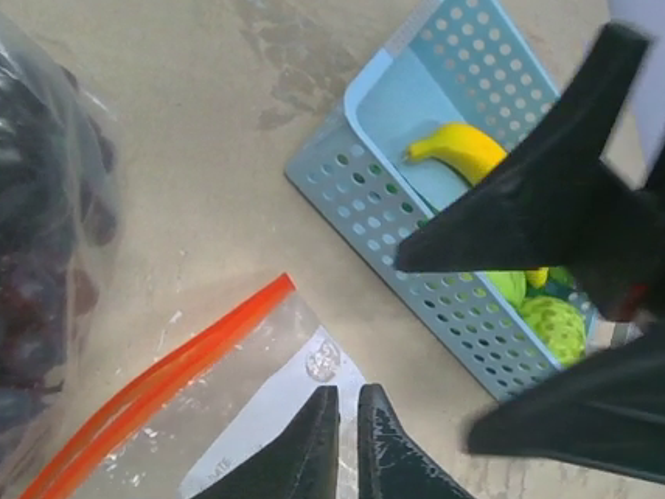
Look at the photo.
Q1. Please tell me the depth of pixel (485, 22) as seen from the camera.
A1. Pixel (485, 22) sits about 18.5 inches away.

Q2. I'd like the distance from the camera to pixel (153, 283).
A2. I'd estimate 12.9 inches.

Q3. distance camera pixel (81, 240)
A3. About 8.9 inches from the camera.

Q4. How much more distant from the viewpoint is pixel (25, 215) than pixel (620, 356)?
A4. About 1.7 inches further away.

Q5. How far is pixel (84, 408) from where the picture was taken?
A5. Roughly 11.4 inches from the viewpoint.

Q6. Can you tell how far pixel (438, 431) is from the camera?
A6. About 16.6 inches.

